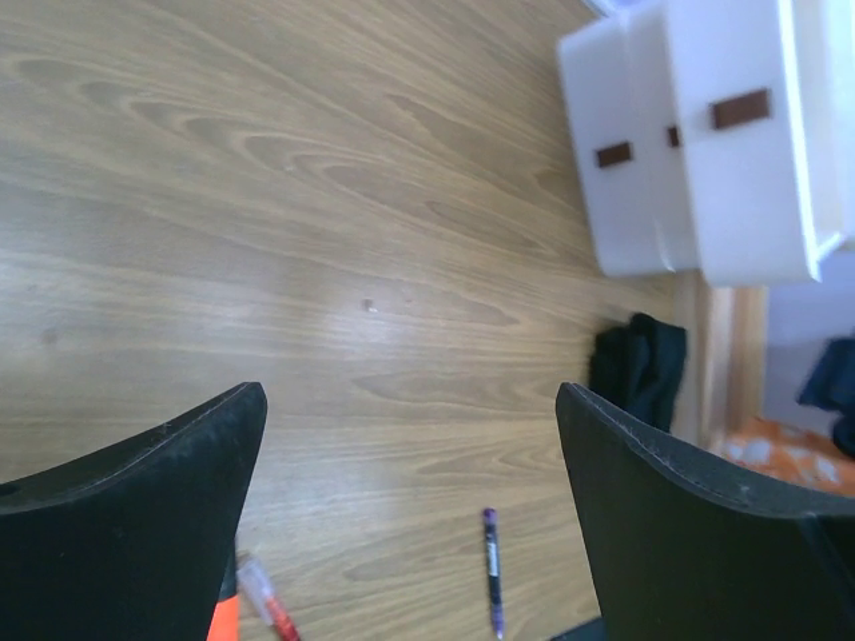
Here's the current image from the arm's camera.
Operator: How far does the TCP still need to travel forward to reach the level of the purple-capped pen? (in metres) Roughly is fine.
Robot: 0.08 m.
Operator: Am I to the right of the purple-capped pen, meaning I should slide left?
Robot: No.
